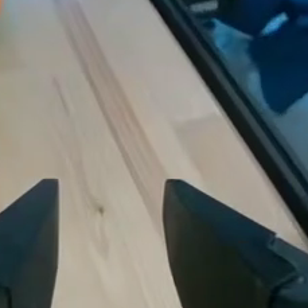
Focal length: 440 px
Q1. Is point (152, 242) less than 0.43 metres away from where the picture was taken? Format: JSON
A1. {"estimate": true}

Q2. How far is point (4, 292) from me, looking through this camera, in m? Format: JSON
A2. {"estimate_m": 0.055}

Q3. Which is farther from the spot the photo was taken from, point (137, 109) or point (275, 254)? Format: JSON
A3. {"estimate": "point (137, 109)"}

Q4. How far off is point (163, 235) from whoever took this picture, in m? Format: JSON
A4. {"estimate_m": 0.292}

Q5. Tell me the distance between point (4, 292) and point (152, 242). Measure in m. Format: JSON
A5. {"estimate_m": 0.237}

